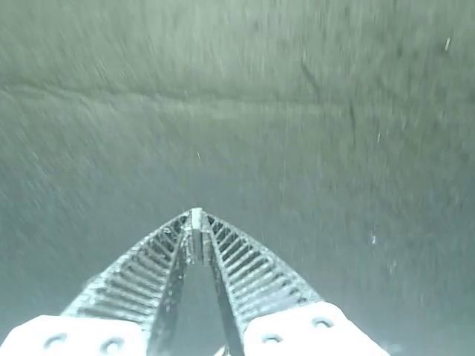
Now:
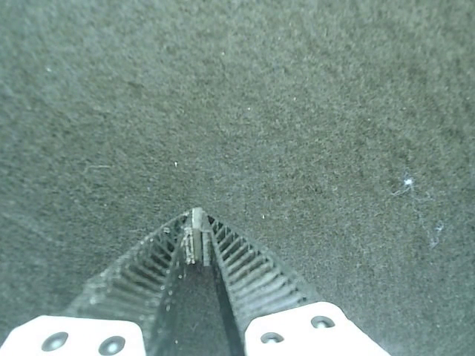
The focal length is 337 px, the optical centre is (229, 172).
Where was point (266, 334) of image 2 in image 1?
moved
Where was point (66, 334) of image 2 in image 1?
on the gripper
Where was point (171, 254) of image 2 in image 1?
on the gripper
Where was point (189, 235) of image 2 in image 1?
moved
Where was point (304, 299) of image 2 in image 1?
on the gripper
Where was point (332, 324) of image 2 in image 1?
on the gripper
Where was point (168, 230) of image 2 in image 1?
on the gripper
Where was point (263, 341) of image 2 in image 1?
moved
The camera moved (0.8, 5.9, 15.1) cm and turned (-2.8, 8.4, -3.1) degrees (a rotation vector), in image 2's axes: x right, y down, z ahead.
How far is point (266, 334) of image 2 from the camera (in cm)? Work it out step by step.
In image 1: it moved, so can't triangulate
Depth by eye: about 7.5 cm
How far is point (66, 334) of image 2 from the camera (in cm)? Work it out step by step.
In image 1: it moves with the camera, so can't triangulate
Depth by eye: about 7.2 cm
